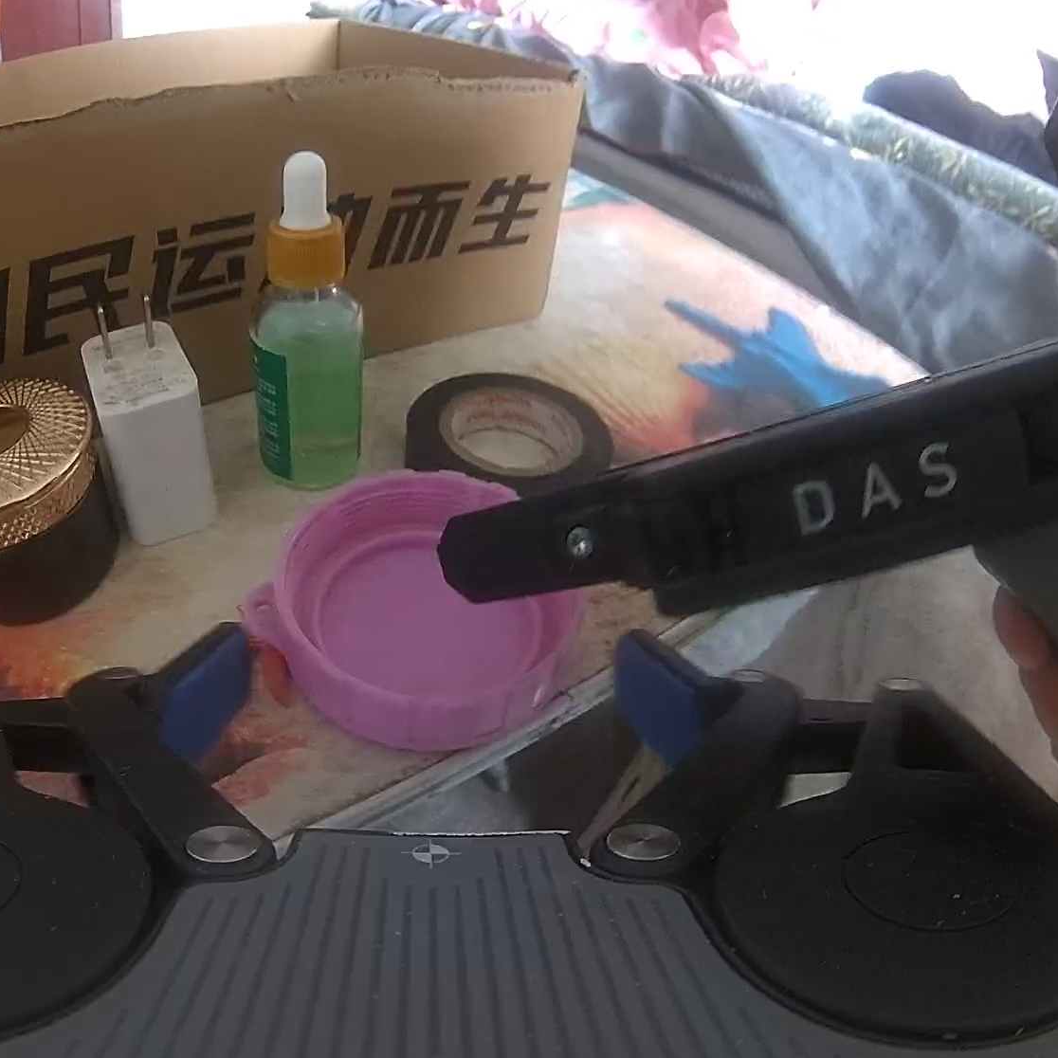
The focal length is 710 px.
Question: If the image is rotated 180 degrees, which side of the gold-capped dark jar does the green dropper bottle located at (305, 340) end up on: left or right?
Answer: Left

Question: A tray lid slides in from the camera's right side. Which is hidden last: the green dropper bottle located at (305, 340) or the gold-capped dark jar?
Answer: The gold-capped dark jar

Question: In the camera's image, would moving the white charger straight to the right head it toward the pink lid?
Answer: Yes

Question: Of the left or right border of the picture, which does the white charger sit away from?
Answer: Right

